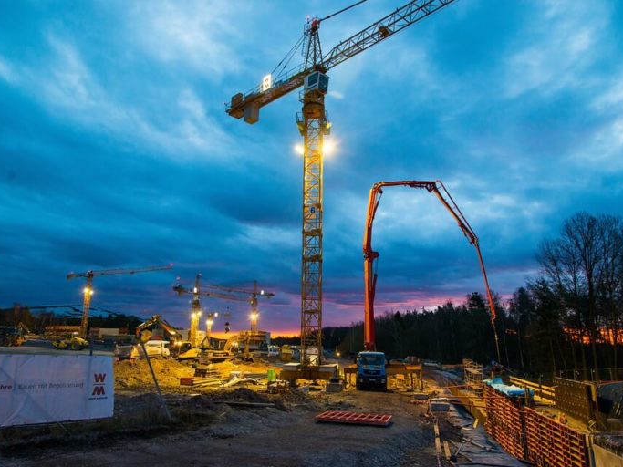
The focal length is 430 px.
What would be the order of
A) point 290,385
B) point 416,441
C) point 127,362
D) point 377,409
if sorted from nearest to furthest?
1. point 416,441
2. point 377,409
3. point 290,385
4. point 127,362

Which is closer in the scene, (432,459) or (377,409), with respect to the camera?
(432,459)

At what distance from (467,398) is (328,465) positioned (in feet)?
55.3

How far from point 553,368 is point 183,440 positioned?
54.3m

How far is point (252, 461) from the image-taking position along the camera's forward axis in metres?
10.5

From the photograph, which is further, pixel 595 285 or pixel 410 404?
pixel 595 285

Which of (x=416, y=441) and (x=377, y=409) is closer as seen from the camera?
(x=416, y=441)

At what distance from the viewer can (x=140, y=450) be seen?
1097 centimetres

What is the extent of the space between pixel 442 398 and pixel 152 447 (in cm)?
2010

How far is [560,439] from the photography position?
12.0m

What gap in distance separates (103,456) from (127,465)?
39.6 inches

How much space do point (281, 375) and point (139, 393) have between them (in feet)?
45.1

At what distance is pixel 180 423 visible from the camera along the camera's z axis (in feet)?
45.6

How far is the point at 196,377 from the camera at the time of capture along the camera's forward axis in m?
35.6

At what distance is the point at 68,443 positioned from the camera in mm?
10961

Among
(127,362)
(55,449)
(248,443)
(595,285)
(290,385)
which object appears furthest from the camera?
(595,285)

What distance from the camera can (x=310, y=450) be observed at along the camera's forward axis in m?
12.4

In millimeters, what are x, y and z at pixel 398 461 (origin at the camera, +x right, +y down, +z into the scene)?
(2473, 6554, 12520)

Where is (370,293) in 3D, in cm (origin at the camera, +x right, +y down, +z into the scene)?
(492, 500, 3644)

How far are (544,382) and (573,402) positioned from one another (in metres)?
23.1

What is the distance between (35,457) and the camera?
9.77 m

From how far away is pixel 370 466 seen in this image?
459 inches

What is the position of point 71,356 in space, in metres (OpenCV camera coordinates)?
(-6.60, 3.37, 11.70)
